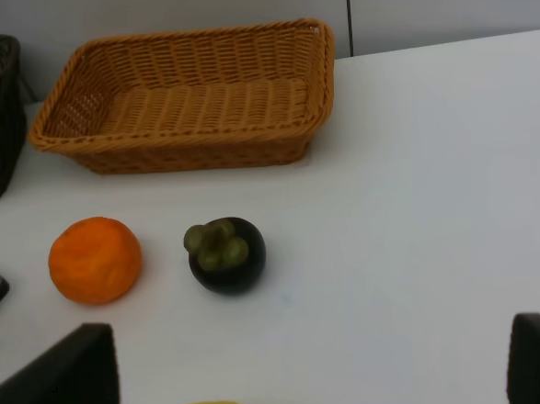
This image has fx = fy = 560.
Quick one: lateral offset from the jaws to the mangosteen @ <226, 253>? left 4.6cm
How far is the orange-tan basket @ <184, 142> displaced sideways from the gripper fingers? left 9.1cm
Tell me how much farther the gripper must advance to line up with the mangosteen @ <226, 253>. 27.6cm
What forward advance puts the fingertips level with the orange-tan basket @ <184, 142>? 38.6cm
